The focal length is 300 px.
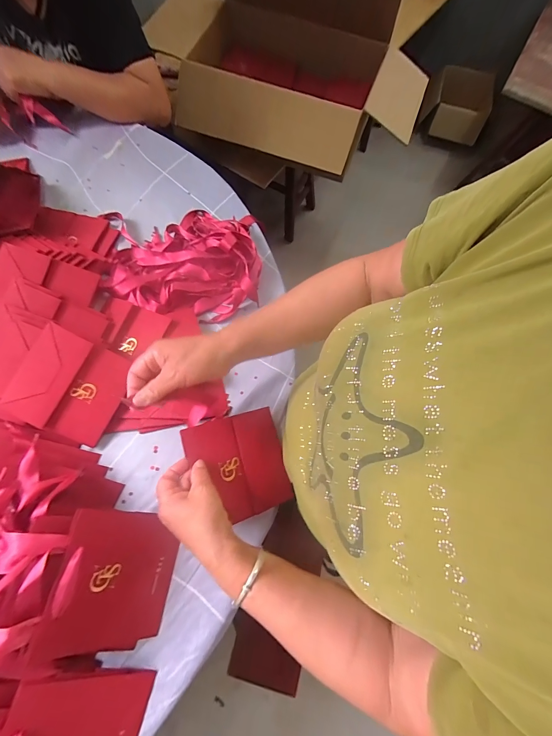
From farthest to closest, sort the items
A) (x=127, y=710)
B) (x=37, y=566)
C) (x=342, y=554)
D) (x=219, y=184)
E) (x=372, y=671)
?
1. (x=219, y=184)
2. (x=127, y=710)
3. (x=37, y=566)
4. (x=372, y=671)
5. (x=342, y=554)

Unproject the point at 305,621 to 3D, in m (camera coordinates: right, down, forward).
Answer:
(0.027, 0.235, 0.277)

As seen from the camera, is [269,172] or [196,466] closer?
[196,466]

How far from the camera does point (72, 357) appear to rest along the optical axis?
0.439 metres

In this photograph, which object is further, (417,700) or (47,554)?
(47,554)

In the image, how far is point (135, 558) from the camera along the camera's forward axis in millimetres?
383

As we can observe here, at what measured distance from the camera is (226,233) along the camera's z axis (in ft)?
1.771

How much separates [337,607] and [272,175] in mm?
1325

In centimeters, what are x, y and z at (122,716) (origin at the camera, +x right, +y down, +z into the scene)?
(-17.8, 40.6, 34.9)

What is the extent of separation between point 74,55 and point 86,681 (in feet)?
4.000

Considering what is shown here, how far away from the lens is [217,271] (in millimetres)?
568

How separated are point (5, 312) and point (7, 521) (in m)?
0.293

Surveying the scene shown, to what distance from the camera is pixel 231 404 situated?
49.0 centimetres

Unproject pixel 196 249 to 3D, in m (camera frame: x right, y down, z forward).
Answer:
(-0.150, -0.224, 0.567)

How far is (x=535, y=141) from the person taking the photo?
1709 millimetres

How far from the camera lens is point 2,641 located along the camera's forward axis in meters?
0.290

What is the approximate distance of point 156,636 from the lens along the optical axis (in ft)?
1.258

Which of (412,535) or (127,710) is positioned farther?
(127,710)

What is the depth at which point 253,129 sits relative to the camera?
1184 millimetres

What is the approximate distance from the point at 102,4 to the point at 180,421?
1.010 metres

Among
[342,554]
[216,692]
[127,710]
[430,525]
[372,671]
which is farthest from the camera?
[216,692]

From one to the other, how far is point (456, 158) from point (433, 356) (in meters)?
2.592

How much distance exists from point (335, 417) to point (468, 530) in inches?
4.51
